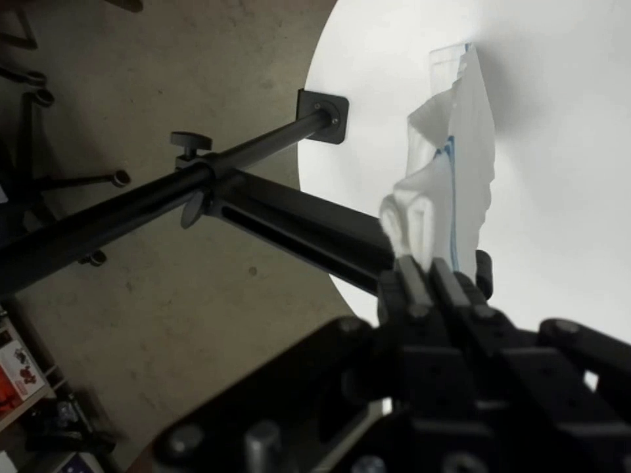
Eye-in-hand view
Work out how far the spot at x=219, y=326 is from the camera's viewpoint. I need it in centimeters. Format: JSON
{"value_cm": 201.1}

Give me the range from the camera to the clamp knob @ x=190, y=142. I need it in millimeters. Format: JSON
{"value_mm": 445}

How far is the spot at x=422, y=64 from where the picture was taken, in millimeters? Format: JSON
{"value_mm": 715}

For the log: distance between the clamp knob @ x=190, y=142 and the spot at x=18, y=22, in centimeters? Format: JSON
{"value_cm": 183.5}

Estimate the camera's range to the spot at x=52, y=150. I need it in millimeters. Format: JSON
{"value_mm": 2005}

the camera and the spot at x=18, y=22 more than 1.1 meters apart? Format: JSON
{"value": true}

